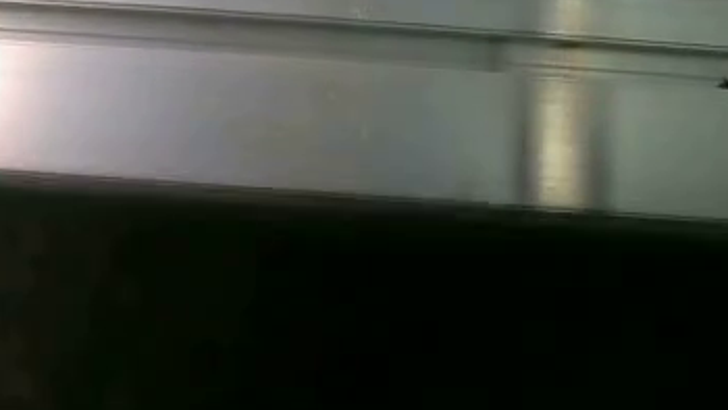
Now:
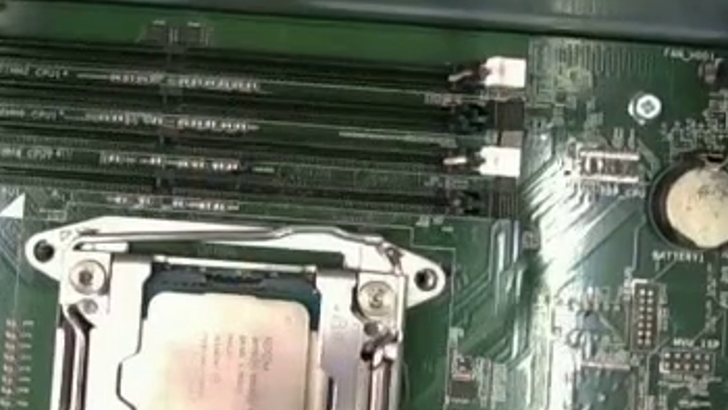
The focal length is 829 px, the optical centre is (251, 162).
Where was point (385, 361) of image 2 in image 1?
out of view
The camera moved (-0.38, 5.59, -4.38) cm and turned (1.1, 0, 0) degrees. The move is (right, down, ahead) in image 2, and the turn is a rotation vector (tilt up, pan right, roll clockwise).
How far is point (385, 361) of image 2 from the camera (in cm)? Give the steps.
Same point in image 1: out of view, so can't triangulate
Estimated depth ~ 19.6 cm
